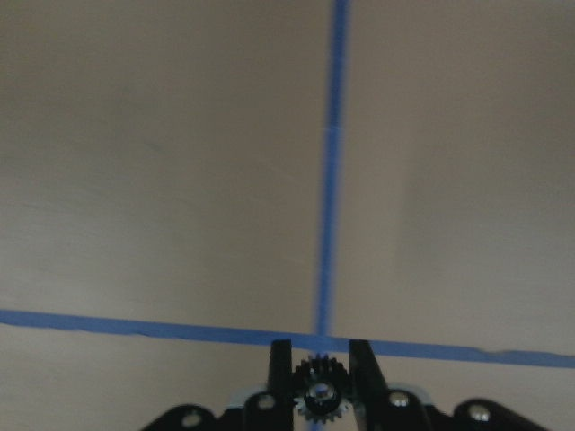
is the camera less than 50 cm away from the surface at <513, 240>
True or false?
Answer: true
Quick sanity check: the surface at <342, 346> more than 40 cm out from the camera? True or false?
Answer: false
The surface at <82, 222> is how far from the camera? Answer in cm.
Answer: around 25.7 cm
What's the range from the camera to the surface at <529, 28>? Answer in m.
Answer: around 0.256 m
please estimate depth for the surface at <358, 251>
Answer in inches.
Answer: around 10.5 in
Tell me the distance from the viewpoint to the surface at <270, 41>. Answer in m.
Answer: around 0.250 m
